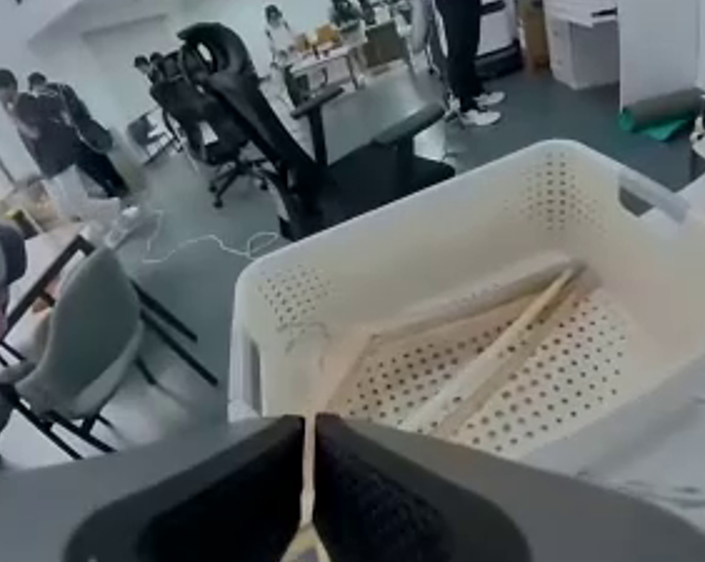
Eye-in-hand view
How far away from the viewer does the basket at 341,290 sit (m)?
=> roughly 0.41 meters
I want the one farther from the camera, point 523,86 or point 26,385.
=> point 523,86
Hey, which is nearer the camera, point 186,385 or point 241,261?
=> point 186,385
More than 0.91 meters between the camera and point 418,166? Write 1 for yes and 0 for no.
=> 1
